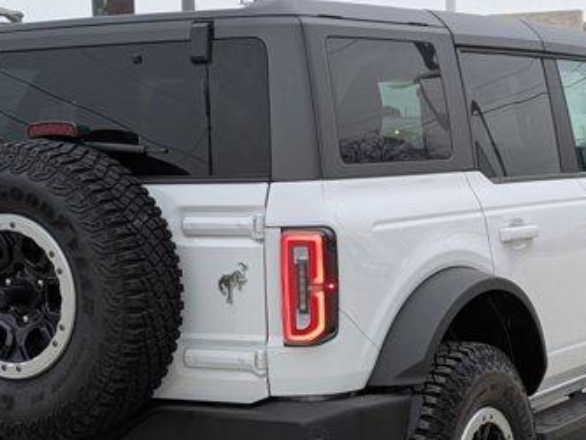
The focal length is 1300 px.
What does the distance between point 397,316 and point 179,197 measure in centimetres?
73

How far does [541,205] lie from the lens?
184 inches

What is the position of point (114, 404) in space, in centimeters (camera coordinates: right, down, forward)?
(-49, 50, 352)

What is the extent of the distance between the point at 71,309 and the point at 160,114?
720mm

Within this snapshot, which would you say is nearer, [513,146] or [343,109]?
[343,109]

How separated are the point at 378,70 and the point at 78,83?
94 cm

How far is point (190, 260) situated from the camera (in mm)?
3721

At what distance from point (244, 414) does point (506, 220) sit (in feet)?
4.24

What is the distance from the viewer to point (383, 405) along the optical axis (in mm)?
3639

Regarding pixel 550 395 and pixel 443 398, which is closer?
pixel 443 398

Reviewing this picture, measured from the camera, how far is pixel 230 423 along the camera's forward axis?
11.8 feet

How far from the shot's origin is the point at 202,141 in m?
3.83

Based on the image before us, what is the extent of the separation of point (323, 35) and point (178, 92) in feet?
1.52

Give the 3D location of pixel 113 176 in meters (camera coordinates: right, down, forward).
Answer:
(-0.50, -0.12, 3.61)

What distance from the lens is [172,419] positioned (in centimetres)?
368

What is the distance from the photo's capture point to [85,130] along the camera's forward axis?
13.0ft

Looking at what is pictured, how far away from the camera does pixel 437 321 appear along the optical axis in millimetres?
3796

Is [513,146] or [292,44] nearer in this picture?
[292,44]

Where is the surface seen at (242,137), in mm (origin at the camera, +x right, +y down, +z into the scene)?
(-145, -238, 3771)

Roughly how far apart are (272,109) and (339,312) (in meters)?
0.62

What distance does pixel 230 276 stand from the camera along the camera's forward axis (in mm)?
3668
